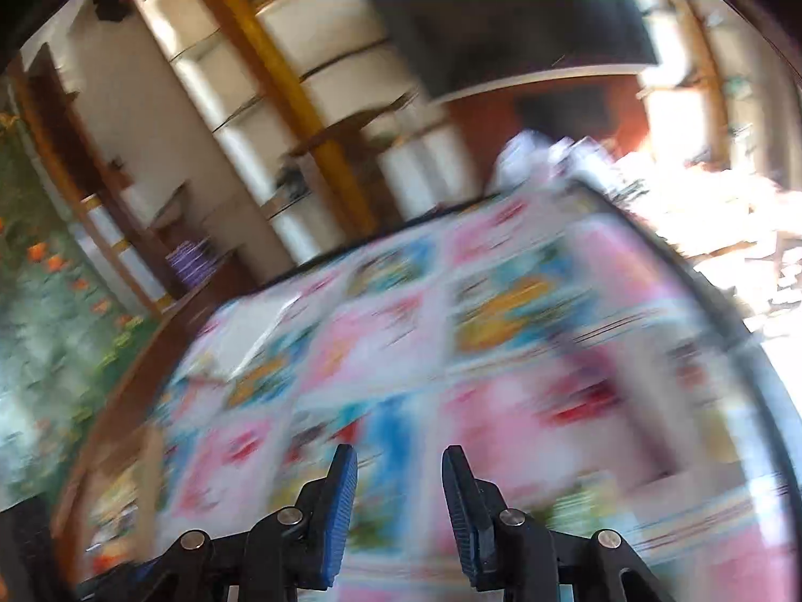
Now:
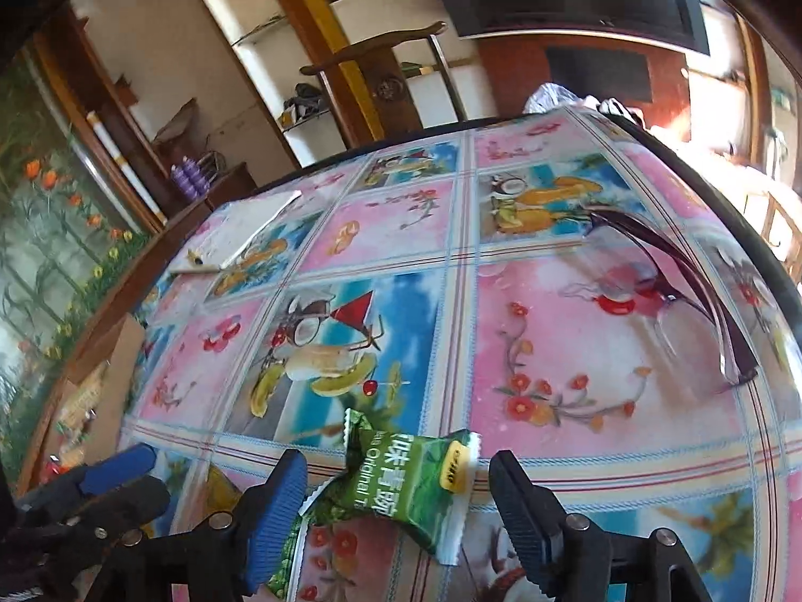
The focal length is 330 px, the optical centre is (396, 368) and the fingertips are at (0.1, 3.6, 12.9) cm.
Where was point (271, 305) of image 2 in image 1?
[282, 424]
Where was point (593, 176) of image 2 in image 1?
[551, 270]
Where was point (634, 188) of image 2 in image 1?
[587, 280]
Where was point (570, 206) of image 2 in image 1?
[529, 310]
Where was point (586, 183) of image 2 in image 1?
[544, 280]
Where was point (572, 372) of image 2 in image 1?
[528, 481]
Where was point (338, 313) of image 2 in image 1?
[338, 436]
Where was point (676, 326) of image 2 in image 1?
[618, 425]
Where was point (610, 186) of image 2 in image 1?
[566, 281]
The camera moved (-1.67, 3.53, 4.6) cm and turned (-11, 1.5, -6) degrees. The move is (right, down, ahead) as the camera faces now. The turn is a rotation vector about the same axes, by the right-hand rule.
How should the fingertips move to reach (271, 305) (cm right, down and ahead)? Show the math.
In image 1: (282, 424)
Lens distortion: too large to triangulate
Estimated depth ≈ 25.0 cm
Right of the camera ≈ -10.1 cm
Down from the camera ≈ -5.1 cm
From the fingertips = (right, down, depth) − fingertips = (-10.1, -5.1, 25.0) − (0.1, 3.6, 12.9) = (-10.2, -8.7, 12.1) cm
If I closed now, would that point be between the fingertips? no
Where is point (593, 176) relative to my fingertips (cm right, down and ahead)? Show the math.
In image 1: (551, 270)
Lens distortion: too large to triangulate
Estimated depth ≈ 20.3 cm
Right of the camera ≈ 16.4 cm
Down from the camera ≈ -16.0 cm
From the fingertips = (right, down, depth) − fingertips = (16.4, -16.0, 20.3) − (0.1, 3.6, 12.9) = (16.3, -19.6, 7.4) cm
If I closed now, would that point be between the fingertips? no
